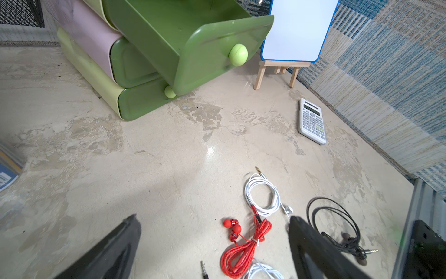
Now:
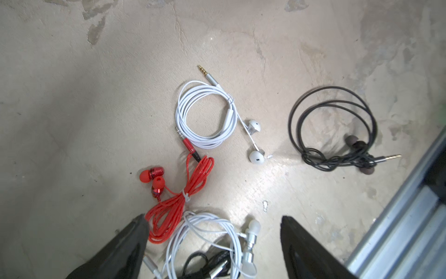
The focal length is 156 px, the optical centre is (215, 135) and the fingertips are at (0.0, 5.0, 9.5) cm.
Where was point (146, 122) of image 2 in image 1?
[227, 189]
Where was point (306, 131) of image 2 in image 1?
[318, 223]
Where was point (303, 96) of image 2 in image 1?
[312, 200]
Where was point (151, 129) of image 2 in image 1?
[229, 194]
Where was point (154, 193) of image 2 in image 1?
[233, 236]
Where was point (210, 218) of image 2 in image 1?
[267, 268]
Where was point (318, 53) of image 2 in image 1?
[315, 178]
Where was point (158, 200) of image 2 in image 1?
[234, 243]
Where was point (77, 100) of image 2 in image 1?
[192, 165]
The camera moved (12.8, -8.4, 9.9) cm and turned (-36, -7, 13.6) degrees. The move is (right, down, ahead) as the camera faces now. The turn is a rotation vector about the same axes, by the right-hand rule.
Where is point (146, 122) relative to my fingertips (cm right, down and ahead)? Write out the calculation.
Same point in image 1: (227, 189)
Lens distortion: small
With the camera's turn undone = (227, 189) rotated by (36, 7, -13.6) degrees = (247, 82)
Shift in x = 247 - 146 = 101 px
Pixels from centre = 247 - 215 = 32 px
Depth = (focal length · move right - pixels from centre · move ahead) / shift = (156 · 12.8 - 32 · 9.9) / 101 = (1996.8 - 316.8) / 101 = 1680 / 101 = 16.6 cm
Right of the camera = (x - centre x) · depth / focal length = (146 - 215) · 16.6 / 156 = -7.3 cm
Down from the camera = (y - centre y) · depth / focal length = (122 - 135) · 16.6 / 156 = -1.4 cm
Offset = (right, down, depth) - fingertips = (-7.3, -1.4, 16.6) - (0.0, 5.0, 9.5) = (-7.3, -6.4, 7.1) cm
Between the fingers? no
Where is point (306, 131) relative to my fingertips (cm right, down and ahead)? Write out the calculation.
Same point in image 1: (318, 223)
Lens distortion: small, but non-square pixels can throw off triangulation
Depth ≈ 18.7 cm
Right of the camera = (x - centre x) · depth / focal length = (306 - 215) · 18.7 / 156 = 10.9 cm
Down from the camera = (y - centre y) · depth / focal length = (131 - 135) · 18.7 / 156 = -0.5 cm
Offset = (right, down, depth) - fingertips = (10.9, -0.5, 18.7) - (0.0, 5.0, 9.5) = (10.9, -5.5, 9.2) cm
Between the fingers? no
